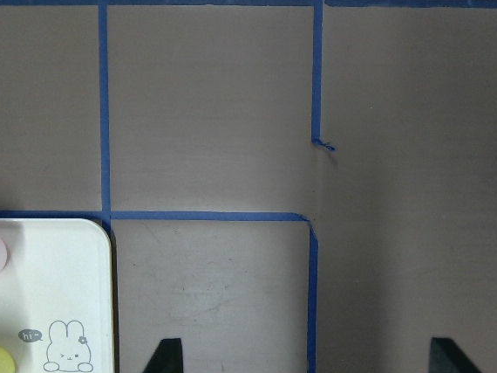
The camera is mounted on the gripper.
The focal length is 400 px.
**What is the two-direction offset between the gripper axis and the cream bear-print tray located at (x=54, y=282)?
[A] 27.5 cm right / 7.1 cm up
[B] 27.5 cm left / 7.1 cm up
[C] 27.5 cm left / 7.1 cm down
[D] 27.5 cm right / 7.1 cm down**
[C]

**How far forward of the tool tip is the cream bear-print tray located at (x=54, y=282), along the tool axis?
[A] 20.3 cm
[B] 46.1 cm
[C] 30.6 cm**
[C]

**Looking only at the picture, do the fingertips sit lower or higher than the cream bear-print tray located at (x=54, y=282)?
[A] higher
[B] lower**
[B]

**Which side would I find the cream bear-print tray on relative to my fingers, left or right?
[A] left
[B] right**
[A]

